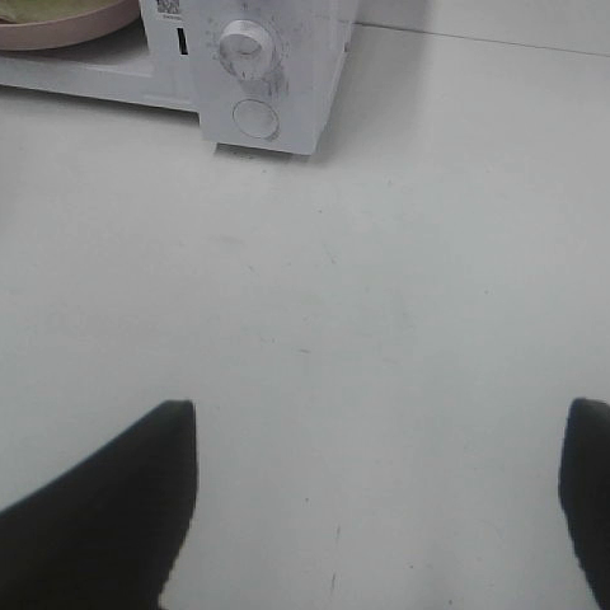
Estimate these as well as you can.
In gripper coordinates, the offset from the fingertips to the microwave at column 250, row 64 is 8 cm to the left, 5 cm up and 36 cm forward.
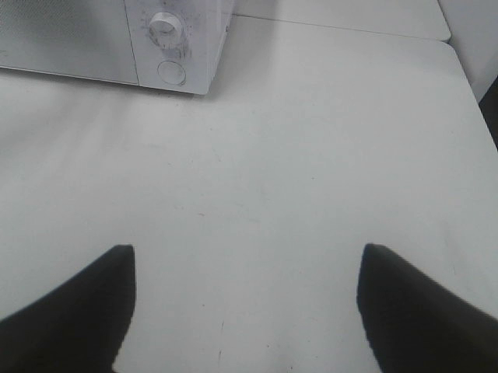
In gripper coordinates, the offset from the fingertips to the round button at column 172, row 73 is 9 cm to the left, 1 cm up and 41 cm forward.
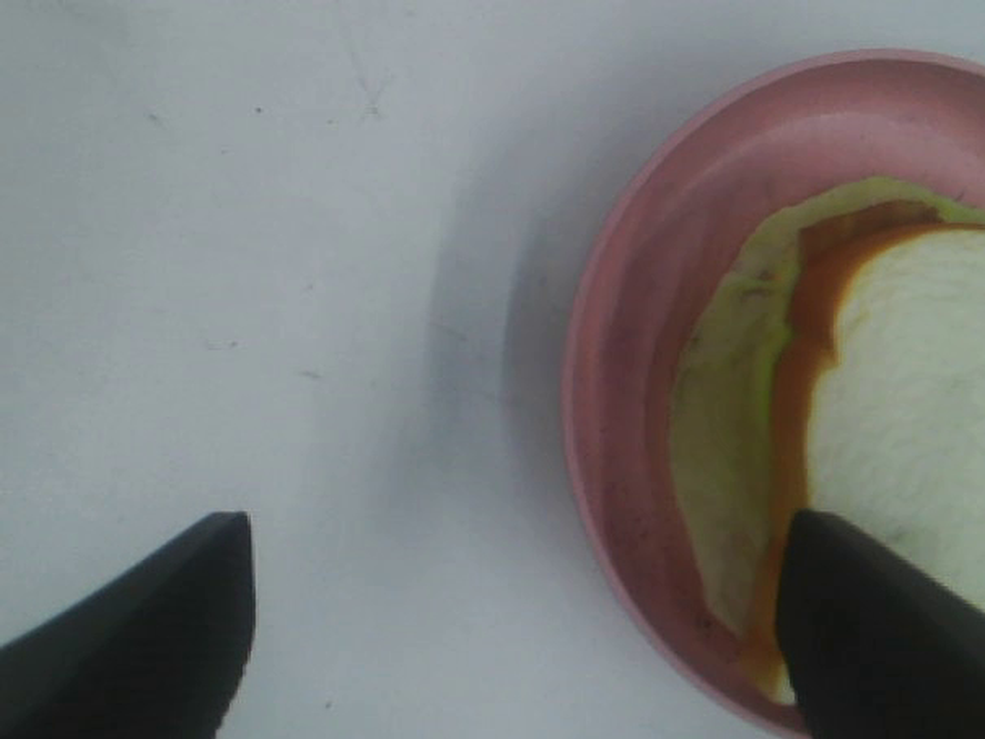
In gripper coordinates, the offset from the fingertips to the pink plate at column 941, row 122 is 14 cm to the right, 5 cm up and 16 cm forward.
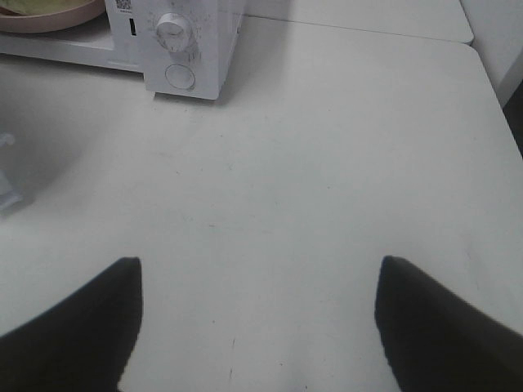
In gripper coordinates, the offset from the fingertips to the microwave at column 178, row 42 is 8 cm to the left, 5 cm up and 37 cm forward.
